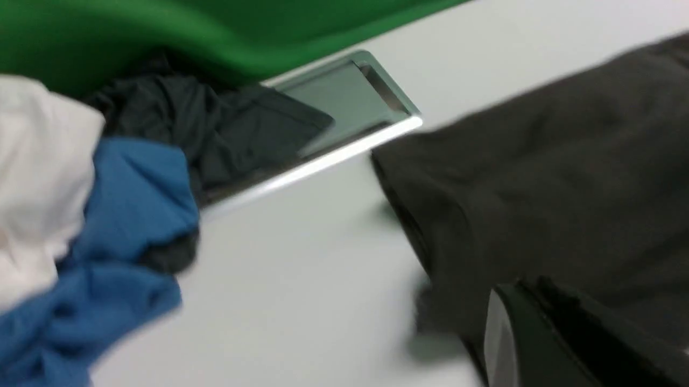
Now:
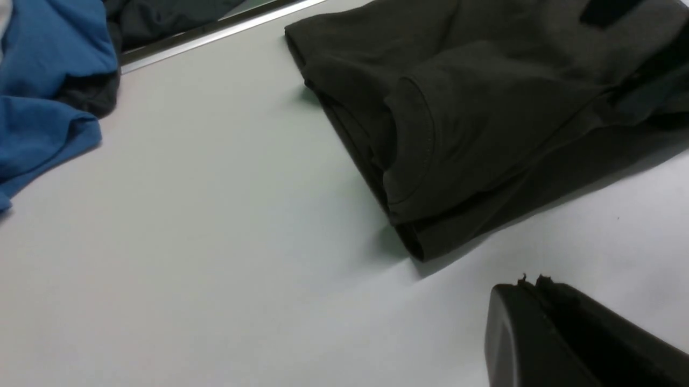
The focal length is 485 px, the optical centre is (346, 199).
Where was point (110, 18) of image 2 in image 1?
[190, 166]
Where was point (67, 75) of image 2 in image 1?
[148, 242]
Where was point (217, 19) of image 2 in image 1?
[298, 154]
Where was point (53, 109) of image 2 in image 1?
[134, 278]
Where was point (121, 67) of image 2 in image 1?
[202, 216]
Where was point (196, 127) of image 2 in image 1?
[277, 289]
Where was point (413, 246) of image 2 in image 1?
out of view
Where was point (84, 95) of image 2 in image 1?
[163, 256]
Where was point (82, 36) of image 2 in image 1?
[164, 194]
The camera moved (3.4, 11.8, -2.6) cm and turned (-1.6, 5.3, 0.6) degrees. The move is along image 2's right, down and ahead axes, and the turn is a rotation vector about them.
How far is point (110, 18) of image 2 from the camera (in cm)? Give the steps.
Same point in image 1: (190, 166)
Lens distortion: small
Corrected for the turn = (190, 166) rotated by (1.6, -5.3, -0.6) degrees = (138, 153)
Disparity in y = 153 - 18 = 135 px
Pixels from centre = 153 - 199 = -46 px
Depth = (focal length × move down - pixels from centre × move ahead) / disparity = (485 × 11.8 - (-46) × (-2.6)) / 135 = (5723 - 119.6) / 135 = 5603.4 / 135 = 41.5 cm
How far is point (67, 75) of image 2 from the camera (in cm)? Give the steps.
Same point in image 1: (148, 242)
Lens distortion: small
Corrected for the turn = (148, 242) rotated by (1.6, -5.3, -0.6) degrees = (94, 232)
Disparity in y = 232 - 75 = 157 px
Pixels from centre = 232 - 199 = 33 px
Depth = (focal length × move down - pixels from centre × move ahead) / disparity = (485 × 11.8 - 33 × (-2.6)) / 157 = (5723 - (-85.8)) / 157 = 5808.8 / 157 = 37.0 cm
